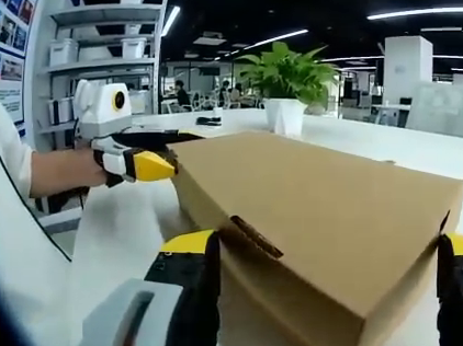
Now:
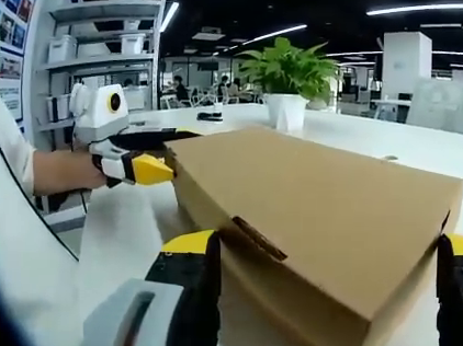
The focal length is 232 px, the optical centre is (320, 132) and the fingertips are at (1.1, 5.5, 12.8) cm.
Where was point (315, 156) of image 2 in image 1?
[314, 158]
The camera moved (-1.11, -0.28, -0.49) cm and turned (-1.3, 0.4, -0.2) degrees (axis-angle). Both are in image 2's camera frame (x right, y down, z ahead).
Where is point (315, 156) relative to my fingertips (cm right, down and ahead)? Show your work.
Match in image 1: (314, 158)
Lens distortion: small
Without the rotation = (314, 158) rotated by (1.3, -0.4, 0.2) degrees = (312, 153)
Parallax in x = 312 - 315 = -3 px, too small to triangulate
Depth by eye ≈ 20.8 cm
Right of the camera = (x - centre x) × depth / focal length = (315 - 320) × 20.8 / 232 = -0.4 cm
Down from the camera = (y - centre y) × depth / focal length = (156 - 132) × 20.8 / 232 = 2.2 cm
From the fingertips = (right, down, depth) - fingertips = (-0.4, 2.2, 20.8) - (1.1, 5.5, 12.8) = (-1.5, -3.3, 8.0) cm
If I closed now, would that point be between the fingertips? no
